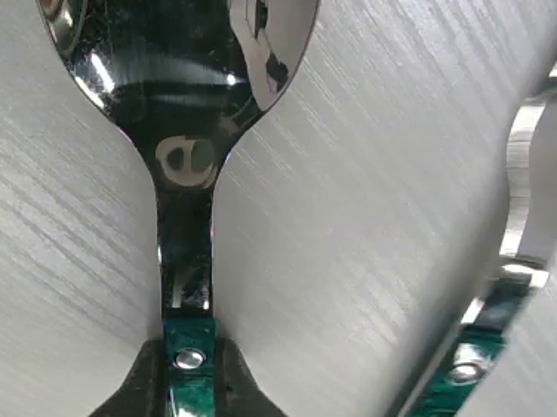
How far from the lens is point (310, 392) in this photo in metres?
0.161

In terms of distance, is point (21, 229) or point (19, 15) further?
point (21, 229)

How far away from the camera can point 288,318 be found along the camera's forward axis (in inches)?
5.66

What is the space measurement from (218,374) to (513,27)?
0.287 ft

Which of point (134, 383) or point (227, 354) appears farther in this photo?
point (227, 354)

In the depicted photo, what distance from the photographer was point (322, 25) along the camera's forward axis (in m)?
0.106

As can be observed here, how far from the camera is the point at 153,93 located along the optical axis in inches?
3.78

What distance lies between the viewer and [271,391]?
15.9 cm

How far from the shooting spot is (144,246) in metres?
0.127

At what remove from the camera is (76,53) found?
0.300 feet

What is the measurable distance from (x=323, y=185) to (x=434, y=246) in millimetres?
32

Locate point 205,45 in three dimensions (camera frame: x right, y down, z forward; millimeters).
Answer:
(-12, -25, 93)

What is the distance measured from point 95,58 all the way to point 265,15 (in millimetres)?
28

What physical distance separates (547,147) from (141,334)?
10.0cm

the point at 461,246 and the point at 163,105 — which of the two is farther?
the point at 461,246

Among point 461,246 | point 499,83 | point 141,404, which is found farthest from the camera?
point 461,246

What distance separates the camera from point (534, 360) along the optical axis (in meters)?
0.163

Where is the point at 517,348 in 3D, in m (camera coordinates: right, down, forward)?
(0.063, 0.038, 0.159)

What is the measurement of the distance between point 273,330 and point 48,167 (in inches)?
2.66

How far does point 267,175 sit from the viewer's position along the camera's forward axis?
121 mm

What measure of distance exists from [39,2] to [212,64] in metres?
0.028

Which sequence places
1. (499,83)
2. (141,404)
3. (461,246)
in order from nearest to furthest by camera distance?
(141,404) → (499,83) → (461,246)

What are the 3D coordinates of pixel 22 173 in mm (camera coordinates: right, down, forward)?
(-52, -7, 114)
